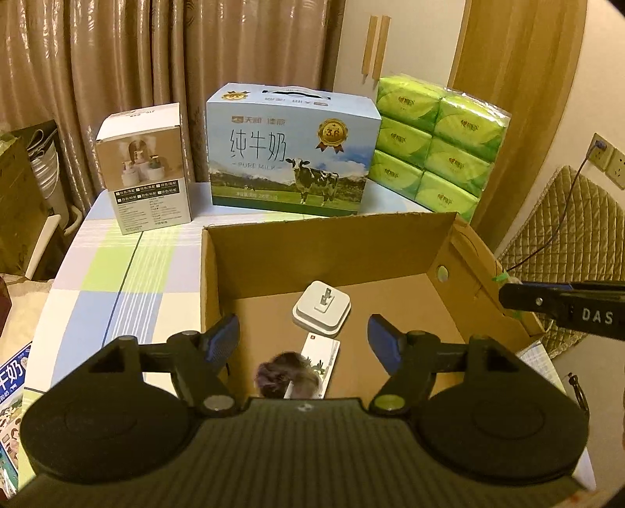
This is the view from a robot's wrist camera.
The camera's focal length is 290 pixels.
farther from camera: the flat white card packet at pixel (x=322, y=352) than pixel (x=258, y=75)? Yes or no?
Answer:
no
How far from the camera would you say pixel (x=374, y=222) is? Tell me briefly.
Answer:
Close to 13.5 inches.
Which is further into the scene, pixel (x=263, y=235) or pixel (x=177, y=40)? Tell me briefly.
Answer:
Pixel (x=177, y=40) is further.
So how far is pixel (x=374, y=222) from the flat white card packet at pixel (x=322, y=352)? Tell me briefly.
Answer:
It's about 6.4 inches.
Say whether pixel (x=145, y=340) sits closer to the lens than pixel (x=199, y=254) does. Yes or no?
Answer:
yes
